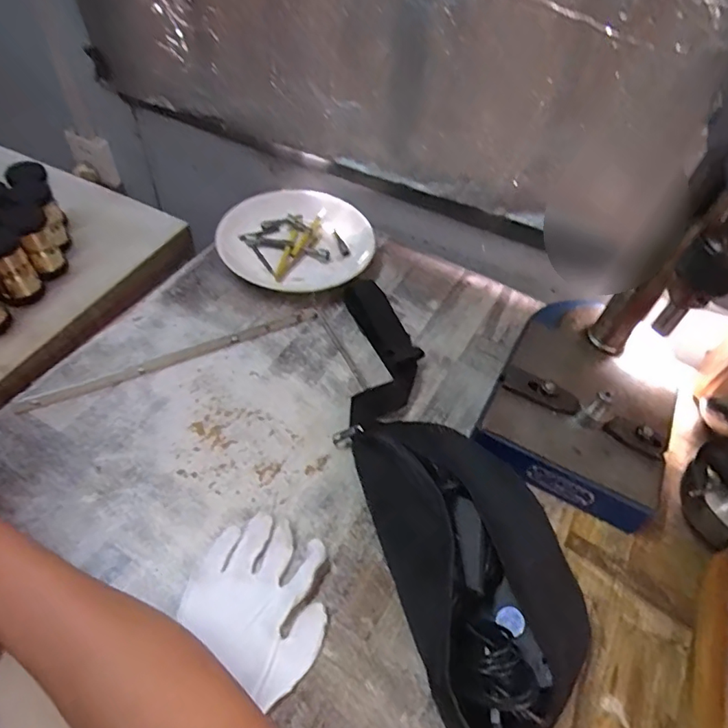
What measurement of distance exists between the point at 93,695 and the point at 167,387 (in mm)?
289

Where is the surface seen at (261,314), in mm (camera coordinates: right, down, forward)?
(-124, -60, 621)

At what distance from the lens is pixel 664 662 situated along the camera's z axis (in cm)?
42.7

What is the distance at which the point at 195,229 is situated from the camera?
0.947 meters

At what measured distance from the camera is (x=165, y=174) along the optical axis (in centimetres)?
87.9

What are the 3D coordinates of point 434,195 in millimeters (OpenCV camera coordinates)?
(92, -221, 674)

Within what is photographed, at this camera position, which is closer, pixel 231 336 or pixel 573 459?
pixel 573 459

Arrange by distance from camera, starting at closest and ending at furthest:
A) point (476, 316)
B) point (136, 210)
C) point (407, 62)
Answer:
point (407, 62) → point (476, 316) → point (136, 210)

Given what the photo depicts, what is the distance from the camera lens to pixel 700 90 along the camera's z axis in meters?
0.474

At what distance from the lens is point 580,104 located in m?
0.529

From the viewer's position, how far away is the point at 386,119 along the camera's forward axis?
627mm

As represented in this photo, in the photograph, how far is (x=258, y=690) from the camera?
384 mm

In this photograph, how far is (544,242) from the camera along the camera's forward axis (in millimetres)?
651

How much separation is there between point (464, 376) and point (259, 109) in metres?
0.446

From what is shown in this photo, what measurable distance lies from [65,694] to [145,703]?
0.060m

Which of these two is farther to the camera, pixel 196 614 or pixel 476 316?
pixel 476 316

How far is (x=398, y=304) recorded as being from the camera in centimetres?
66.4

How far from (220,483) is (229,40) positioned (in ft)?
1.865

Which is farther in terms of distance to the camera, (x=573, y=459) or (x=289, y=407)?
(x=289, y=407)

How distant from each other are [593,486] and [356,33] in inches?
21.73

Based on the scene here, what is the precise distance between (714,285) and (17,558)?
0.536m

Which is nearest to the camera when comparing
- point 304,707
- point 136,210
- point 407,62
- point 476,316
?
point 304,707

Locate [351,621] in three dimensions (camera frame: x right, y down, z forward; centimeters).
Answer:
(-1.1, 21.4, 42.6)
